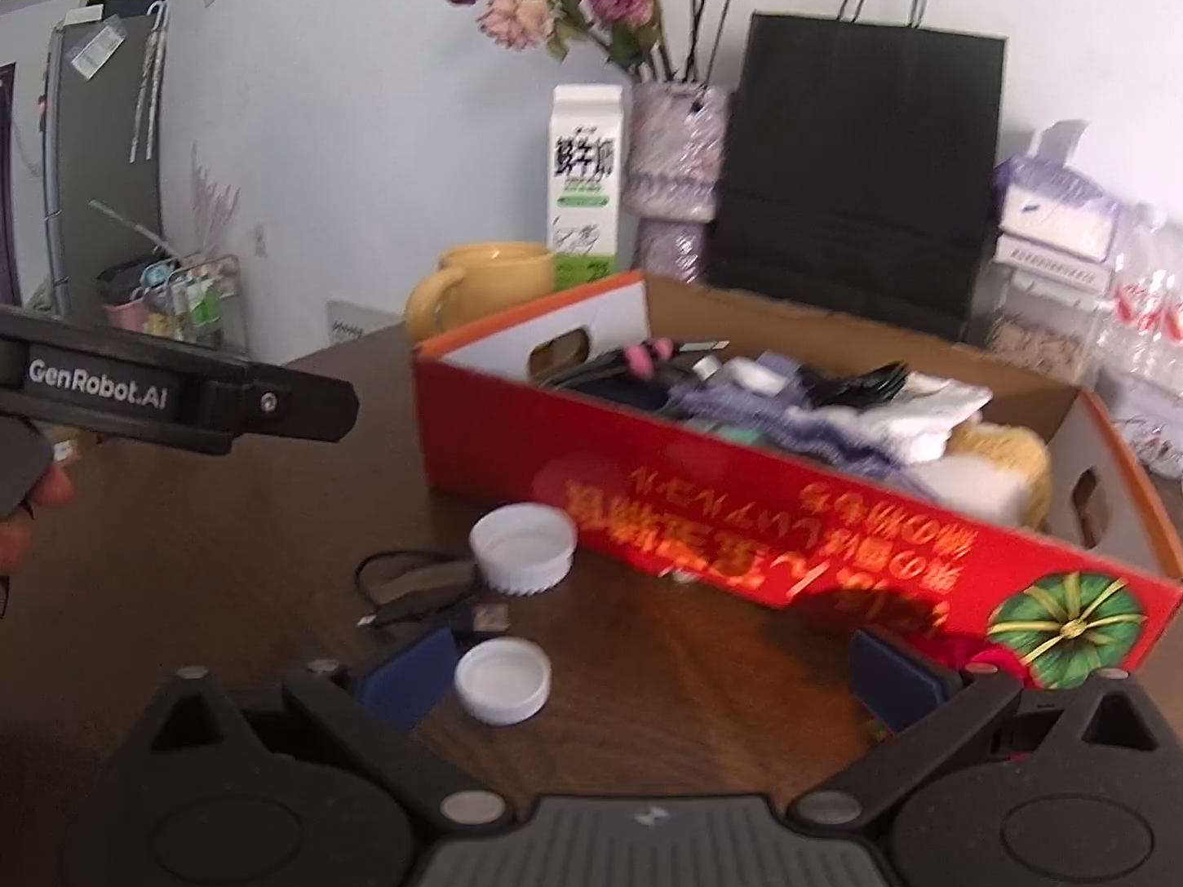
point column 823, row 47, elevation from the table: 0.287 metres
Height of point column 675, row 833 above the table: 0.104 metres
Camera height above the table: 0.160 metres
